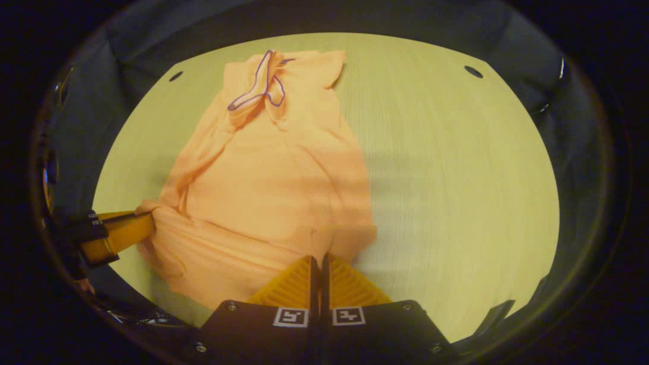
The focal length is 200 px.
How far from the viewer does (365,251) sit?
178 millimetres

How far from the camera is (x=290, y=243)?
0.179m

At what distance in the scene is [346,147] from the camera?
8.64 inches

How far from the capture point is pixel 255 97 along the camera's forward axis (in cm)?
22.4

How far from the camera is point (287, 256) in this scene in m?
0.173

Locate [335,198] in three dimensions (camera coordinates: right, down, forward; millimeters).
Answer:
(11, 19, 197)

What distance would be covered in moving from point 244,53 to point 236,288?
23.48 inches

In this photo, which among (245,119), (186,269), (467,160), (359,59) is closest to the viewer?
(186,269)

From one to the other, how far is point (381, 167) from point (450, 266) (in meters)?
0.156

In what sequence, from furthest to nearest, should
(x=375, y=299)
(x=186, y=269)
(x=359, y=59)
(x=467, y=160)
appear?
1. (x=359, y=59)
2. (x=467, y=160)
3. (x=186, y=269)
4. (x=375, y=299)

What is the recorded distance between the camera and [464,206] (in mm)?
184

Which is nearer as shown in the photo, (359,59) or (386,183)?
(386,183)

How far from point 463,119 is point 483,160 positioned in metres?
0.084

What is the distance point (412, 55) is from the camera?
321 mm

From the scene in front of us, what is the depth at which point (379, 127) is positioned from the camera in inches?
9.29

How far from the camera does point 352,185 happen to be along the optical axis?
0.202m

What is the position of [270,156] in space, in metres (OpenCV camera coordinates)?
(-0.064, -0.035, 0.220)

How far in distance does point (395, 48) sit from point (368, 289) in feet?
1.764

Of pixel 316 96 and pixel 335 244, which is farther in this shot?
pixel 316 96

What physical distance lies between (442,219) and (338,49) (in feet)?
1.446

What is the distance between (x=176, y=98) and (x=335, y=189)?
0.460 m

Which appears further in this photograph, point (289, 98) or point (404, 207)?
point (289, 98)

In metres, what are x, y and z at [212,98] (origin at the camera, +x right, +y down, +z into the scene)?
(-0.218, -0.185, 0.291)
